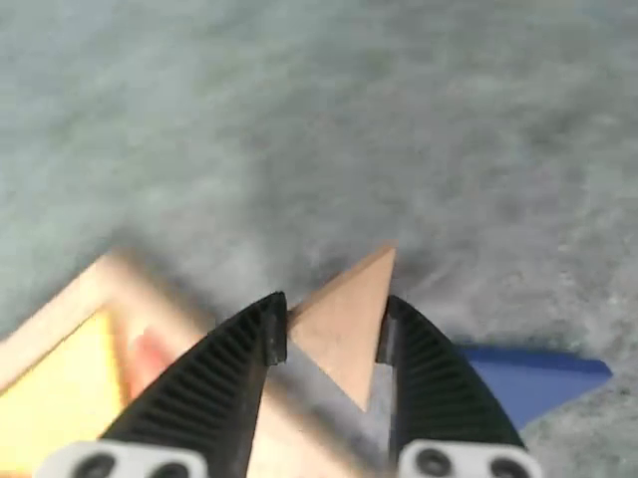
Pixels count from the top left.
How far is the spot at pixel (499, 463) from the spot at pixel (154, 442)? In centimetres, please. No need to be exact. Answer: I'd say 6 centimetres.
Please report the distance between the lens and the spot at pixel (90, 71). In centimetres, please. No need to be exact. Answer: About 10 centimetres.
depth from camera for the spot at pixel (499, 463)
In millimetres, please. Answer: It's roughly 74 millimetres from the lens.
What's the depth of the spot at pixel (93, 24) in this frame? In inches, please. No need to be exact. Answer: Around 4 inches.
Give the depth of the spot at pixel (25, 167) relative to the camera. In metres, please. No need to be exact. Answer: Somewhere near 0.11 metres.
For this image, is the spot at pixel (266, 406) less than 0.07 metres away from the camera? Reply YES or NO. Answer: NO
